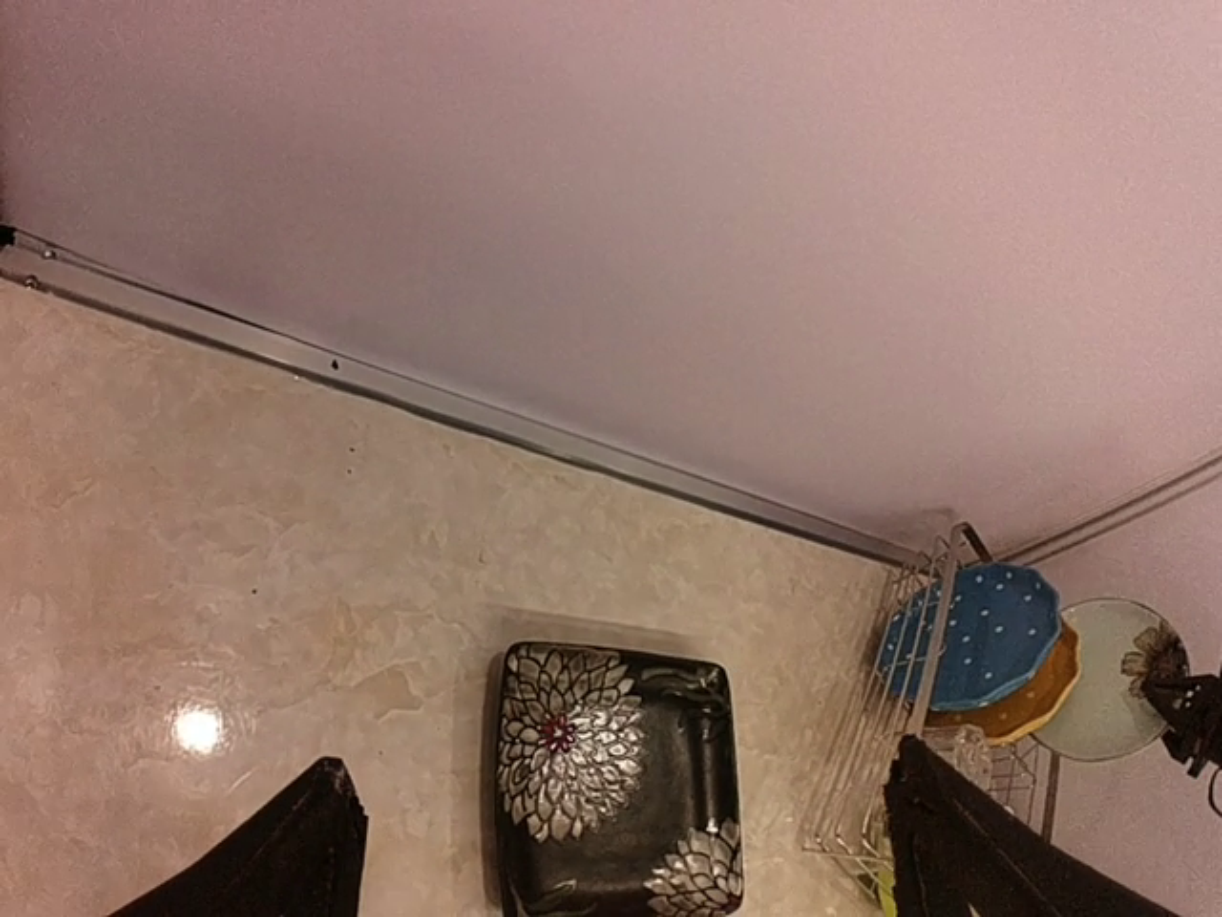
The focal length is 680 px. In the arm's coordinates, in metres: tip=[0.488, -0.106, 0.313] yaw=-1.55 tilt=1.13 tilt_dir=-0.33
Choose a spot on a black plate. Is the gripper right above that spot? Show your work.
Black plate: at (617, 774)
Going straight down, the gripper lands at: (289, 805)
Error right in the image ~ 0.211 m
Error up in the image ~ 0.040 m
Image right, in the arm's axes = (cos(yaw), sin(yaw)) = (cos(-1.55), sin(-1.55)) = (0.021, -1.000)
Image up, in the arm's axes = (-sin(yaw), cos(yaw)) = (1.000, 0.021)
Move = error right * image right + error up * image up = 0.211 * (0.021, -1.000) + 0.040 * (1.000, 0.021) = (0.044, -0.210) m
Target = tip + move = (0.488, -0.106) + (0.044, -0.210) = (0.532, -0.316) m
Length of the move = sqrt(0.044**2 + (-0.210)**2) = 0.215 m
Lined up (within 0.02 m)? 0.215 >= 0.02, so no
